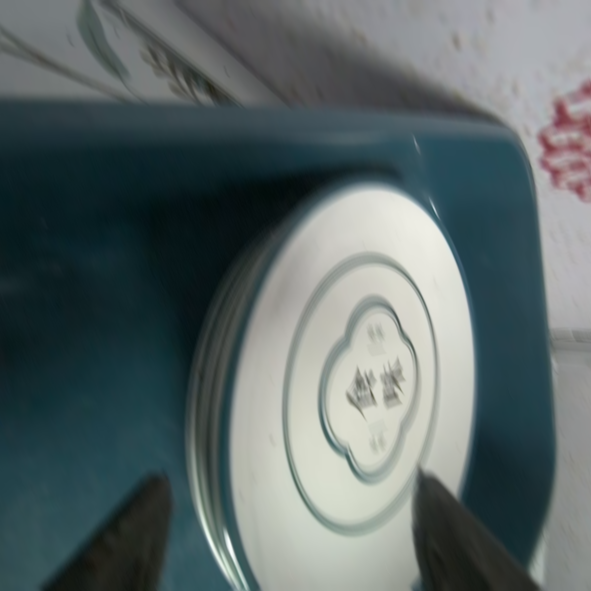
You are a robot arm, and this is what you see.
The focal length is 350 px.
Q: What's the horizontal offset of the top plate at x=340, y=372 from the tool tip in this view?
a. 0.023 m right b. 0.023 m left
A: a.
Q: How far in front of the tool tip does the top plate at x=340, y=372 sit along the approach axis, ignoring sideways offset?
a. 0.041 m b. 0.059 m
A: b.
